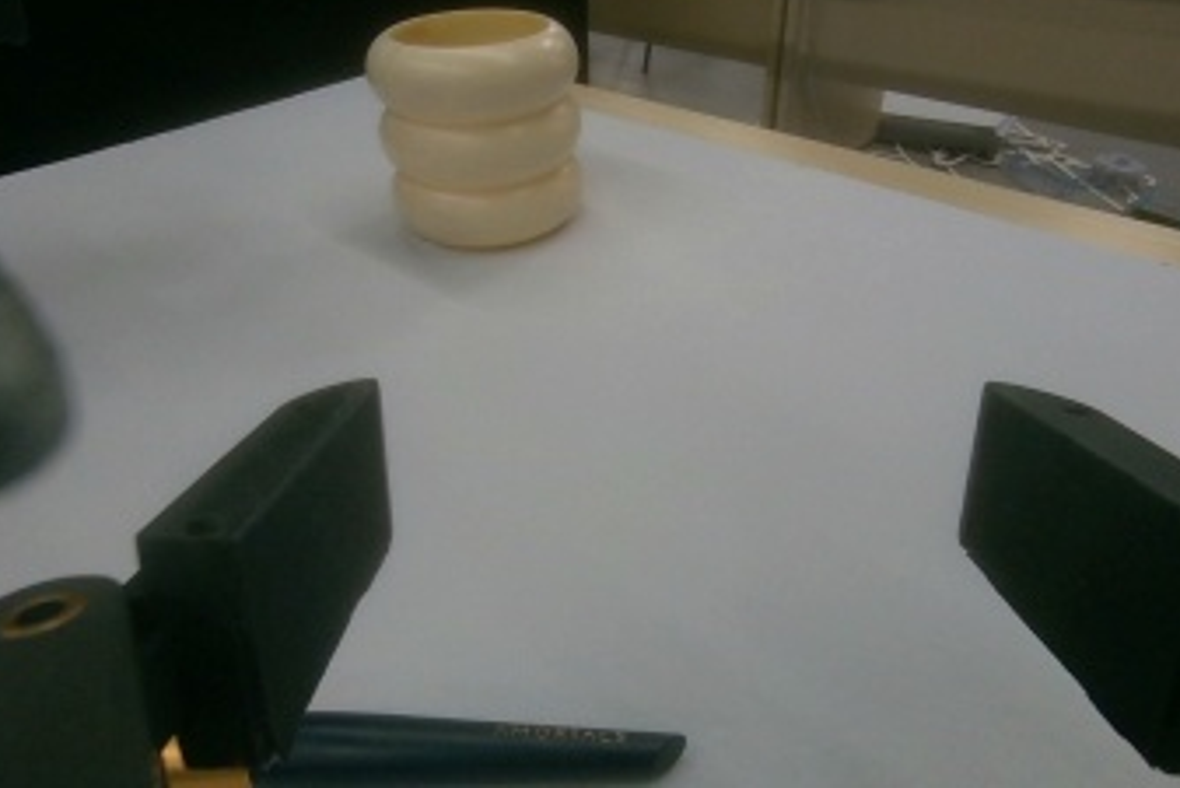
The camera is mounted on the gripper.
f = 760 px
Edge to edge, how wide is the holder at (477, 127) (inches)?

Around 3.8 inches.

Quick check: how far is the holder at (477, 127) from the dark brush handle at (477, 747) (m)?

Around 0.270 metres.

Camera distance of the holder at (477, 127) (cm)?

Around 35.5 centimetres.

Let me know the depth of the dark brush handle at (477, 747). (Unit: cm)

Around 17.8 centimetres.

